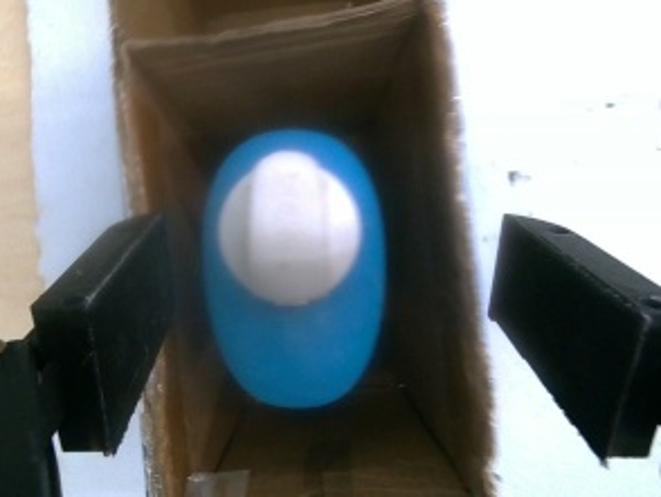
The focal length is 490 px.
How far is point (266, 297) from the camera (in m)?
0.113
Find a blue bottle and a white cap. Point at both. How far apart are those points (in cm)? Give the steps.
Blue bottle: at (295, 277), depth ~ 11.0 cm
White cap: at (288, 223), depth ~ 10.9 cm
Difference in the image plane ~ 1.2 cm
Depth difference = 11.0 - 10.9 = 0.1 cm
Distance = sqrt(difference in the image plane**2 + depth difference**2) = sqrt(1.2**2 + 0.1**2) = 1.2 cm
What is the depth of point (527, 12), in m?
0.306
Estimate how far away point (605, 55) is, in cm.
30.1
